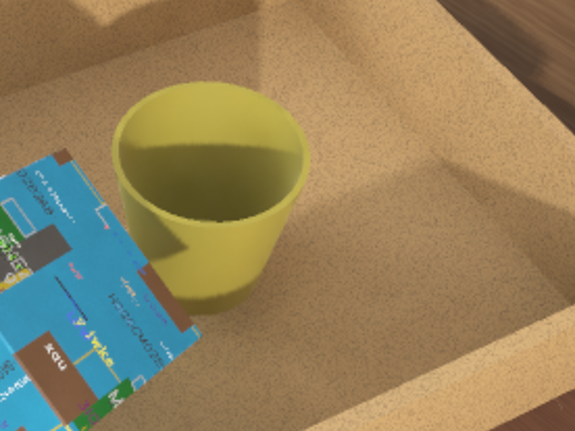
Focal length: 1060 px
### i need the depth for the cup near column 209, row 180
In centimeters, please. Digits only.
52.5

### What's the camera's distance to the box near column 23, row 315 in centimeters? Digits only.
33.6

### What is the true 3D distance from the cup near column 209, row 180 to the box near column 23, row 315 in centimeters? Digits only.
20.1

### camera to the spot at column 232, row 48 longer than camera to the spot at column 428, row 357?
Yes.

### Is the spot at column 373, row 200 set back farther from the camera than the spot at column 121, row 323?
Yes.

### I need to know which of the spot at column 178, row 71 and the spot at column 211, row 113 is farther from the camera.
spot at column 178, row 71

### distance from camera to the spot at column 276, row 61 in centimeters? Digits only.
63.0

